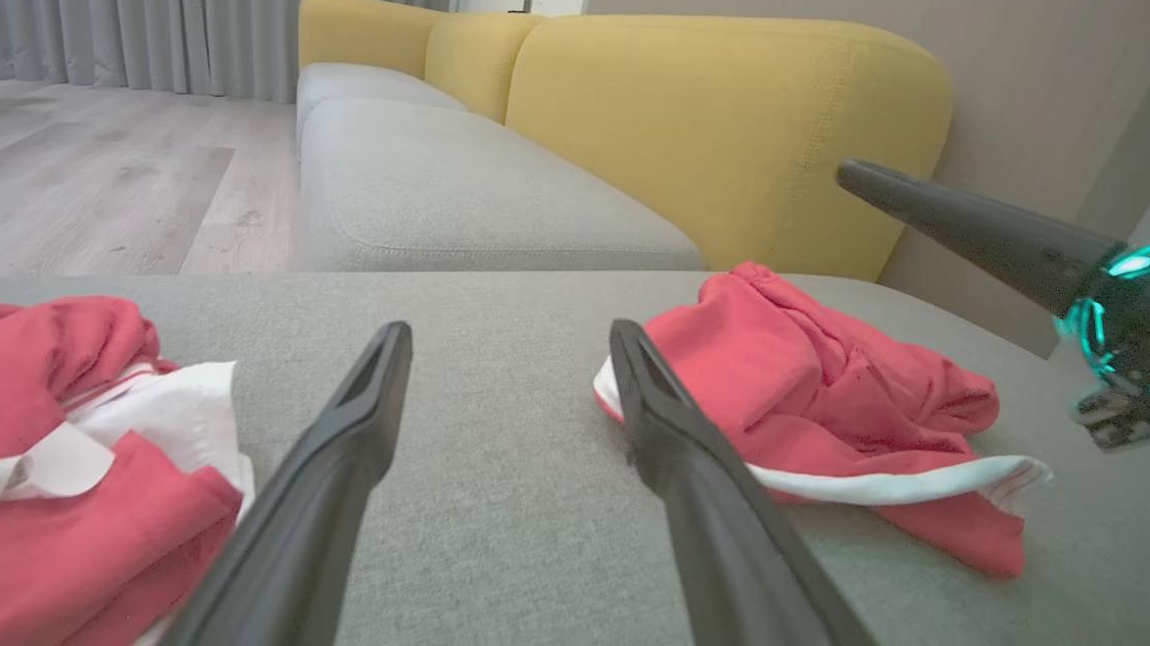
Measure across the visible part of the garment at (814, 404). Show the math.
True size ≈ 20.6 cm
Endpoints: (650, 323), (1016, 505)
Apparent size = √((1016 − 650)² + (505 − 323)²) = 409 px
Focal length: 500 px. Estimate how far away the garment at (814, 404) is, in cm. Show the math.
Distance = focal length × true size ÷ apparent size = 500 × 20.6 ÷ 409 = 25.2 cm
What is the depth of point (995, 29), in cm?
68.3
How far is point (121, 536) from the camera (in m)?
0.13
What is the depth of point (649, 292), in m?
0.44
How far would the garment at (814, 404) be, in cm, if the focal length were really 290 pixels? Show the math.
Distance = focal length × true size ÷ apparent size = 290 × 20.6 ÷ 409 = 14.6 cm
